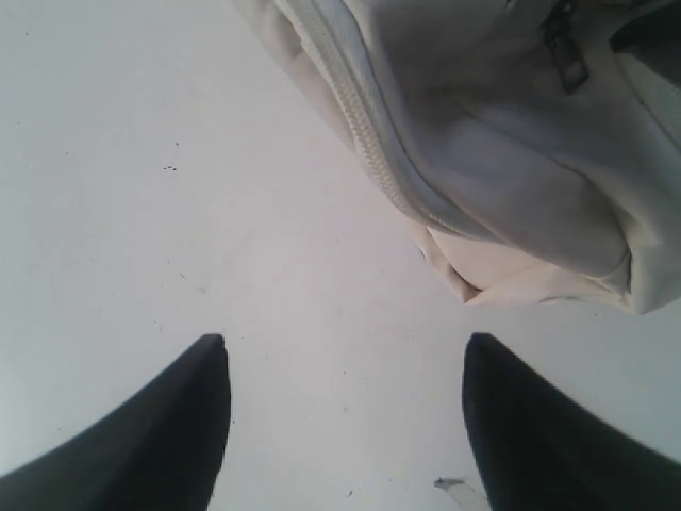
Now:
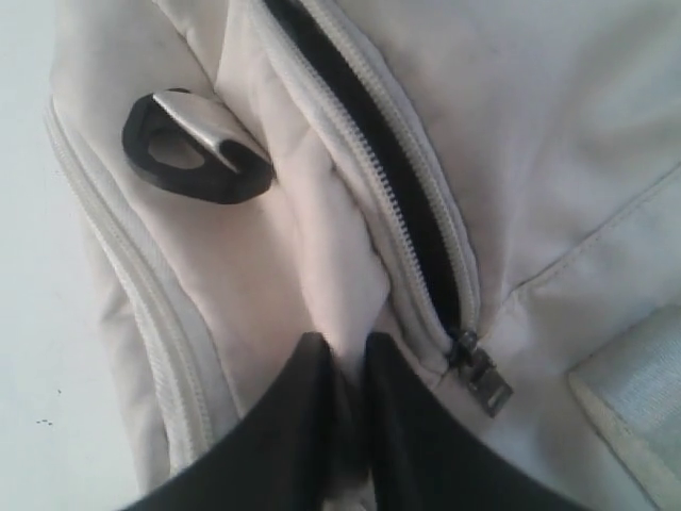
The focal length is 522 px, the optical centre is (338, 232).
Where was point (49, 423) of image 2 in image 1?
[171, 171]
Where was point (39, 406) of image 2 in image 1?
[161, 158]
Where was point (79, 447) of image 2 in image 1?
[198, 188]
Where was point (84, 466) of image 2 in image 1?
[205, 202]
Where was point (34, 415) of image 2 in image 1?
[158, 166]
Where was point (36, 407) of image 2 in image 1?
[158, 159]
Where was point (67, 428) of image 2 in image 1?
[186, 174]
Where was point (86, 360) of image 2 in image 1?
[193, 119]
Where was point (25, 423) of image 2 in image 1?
[151, 172]
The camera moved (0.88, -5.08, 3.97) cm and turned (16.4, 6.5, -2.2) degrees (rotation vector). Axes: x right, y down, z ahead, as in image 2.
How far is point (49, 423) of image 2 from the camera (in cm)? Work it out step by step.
Match in image 1: (171, 171)
Lens distortion: small
Corrected for the turn = (171, 171) rotated by (-16.4, -6.5, 2.2) degrees = (101, 314)
Disparity in y = 314 - 423 = -109 px
Pixels from centre = 314 - 232 = 82 px
Depth = (focal length * move down - pixels from centre * move ahead) / disparity = (522 * (-5.08) - 82 * 3.97) / (-109) = (-2651.76 - 325.54) / (-109) = -2977.3 / (-109) = 27.3 cm
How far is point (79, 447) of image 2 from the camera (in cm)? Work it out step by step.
Match in image 1: (198, 188)
Lens distortion: small
Corrected for the turn = (198, 188) rotated by (-16.4, -6.5, 2.2) degrees = (128, 333)
Disparity in y = 333 - 447 = -114 px
Pixels from centre = 333 - 232 = 101 px
Depth = (focal length * move down - pixels from centre * move ahead) / disparity = (522 * (-5.08) - 101 * 3.97) / (-114) = (-2651.76 - 400.97) / (-114) = -3052.73 / (-114) = 26.8 cm
